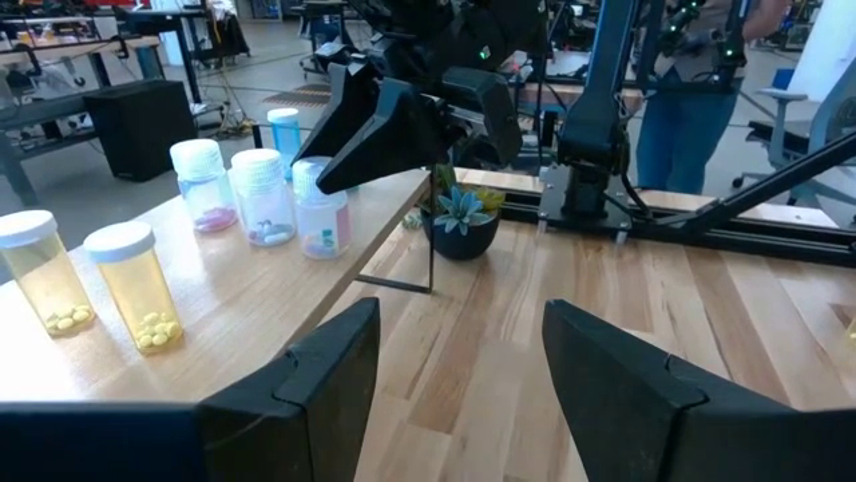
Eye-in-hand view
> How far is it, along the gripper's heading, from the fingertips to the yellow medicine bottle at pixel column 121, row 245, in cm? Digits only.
8.1
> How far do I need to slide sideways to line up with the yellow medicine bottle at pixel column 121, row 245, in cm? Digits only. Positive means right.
-14.7
